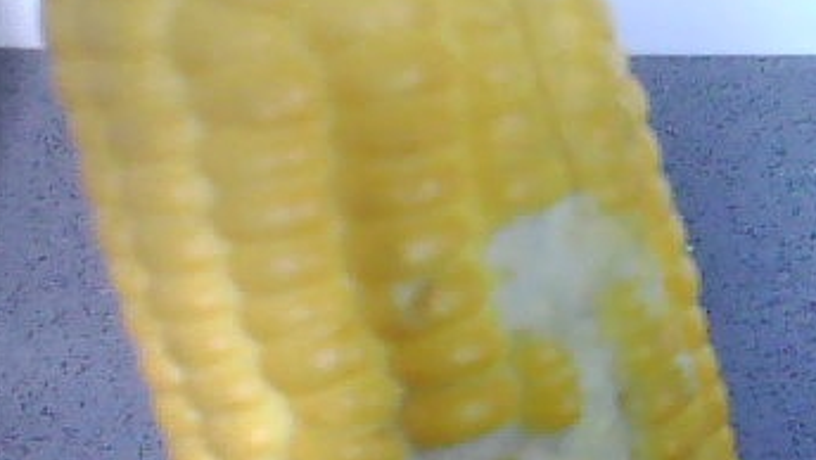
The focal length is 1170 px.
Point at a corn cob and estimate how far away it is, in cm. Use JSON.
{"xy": [394, 245], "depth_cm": 8.3}
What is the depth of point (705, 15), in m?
0.541
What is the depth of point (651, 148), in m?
0.093
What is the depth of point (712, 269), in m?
0.504
